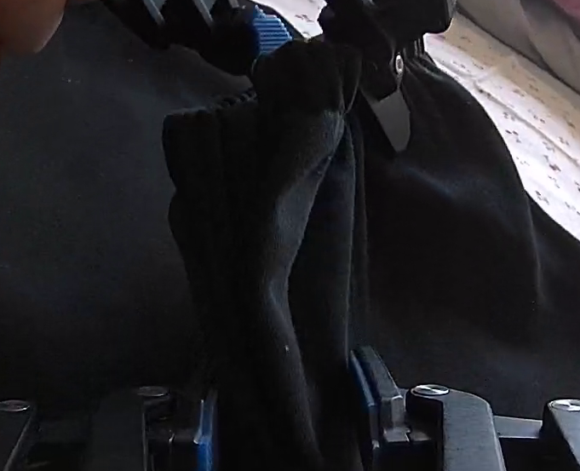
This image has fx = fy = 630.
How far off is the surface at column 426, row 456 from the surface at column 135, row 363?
7.4 cm or so.
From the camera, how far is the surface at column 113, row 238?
Approximately 16.4 cm.
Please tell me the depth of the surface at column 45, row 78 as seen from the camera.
19.3 cm or so.
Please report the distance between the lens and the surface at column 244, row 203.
That's 11.6 cm.
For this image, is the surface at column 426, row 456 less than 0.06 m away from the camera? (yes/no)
no
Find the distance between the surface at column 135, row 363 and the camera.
Roughly 14.3 cm.
